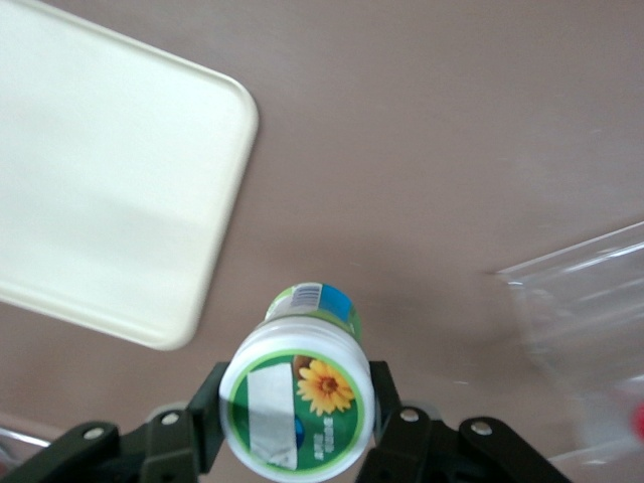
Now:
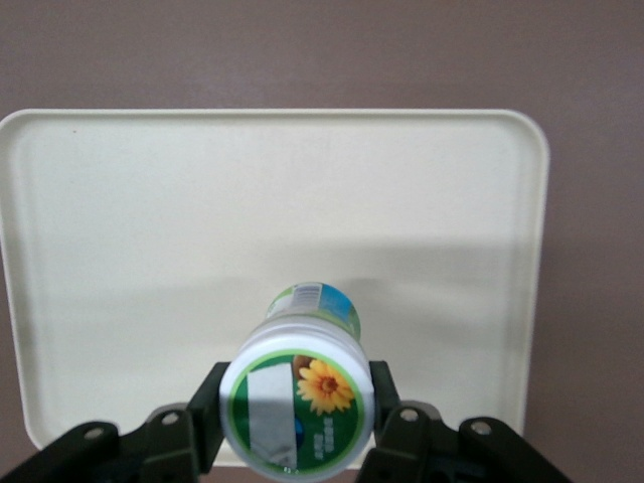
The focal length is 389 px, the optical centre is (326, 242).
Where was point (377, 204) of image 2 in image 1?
[127, 120]
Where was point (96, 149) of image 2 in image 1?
out of view
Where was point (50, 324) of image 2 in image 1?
out of view
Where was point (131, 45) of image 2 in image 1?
out of view
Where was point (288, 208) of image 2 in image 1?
[55, 98]
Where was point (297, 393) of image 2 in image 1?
moved
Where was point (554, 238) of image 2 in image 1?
[258, 195]
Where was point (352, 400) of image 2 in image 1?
moved
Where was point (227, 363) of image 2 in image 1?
on the gripper
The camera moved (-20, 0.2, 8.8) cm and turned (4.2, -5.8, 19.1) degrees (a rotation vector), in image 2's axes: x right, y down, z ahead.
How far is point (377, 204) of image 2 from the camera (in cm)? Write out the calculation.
In image 1: (127, 120)
Lens distortion: small
With the camera's turn undone = (127, 120) rotated by (-4.2, 5.8, -19.1) degrees = (154, 216)
Shift in x = 154 − 377 = -223 px
Pixels from centre = 154 − 326 = -172 px
Depth = (focal length × move right − pixels from centre × move ahead) ÷ shift = (389 × (-20) − (-172) × 8.8) ÷ (-223) = (-7780 − (-1513.6)) ÷ (-223) = -6266.4 ÷ (-223) = 28.1 cm
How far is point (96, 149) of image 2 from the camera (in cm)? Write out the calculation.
In image 1: out of view, so can't triangulate
Depth ≈ 27.4 cm
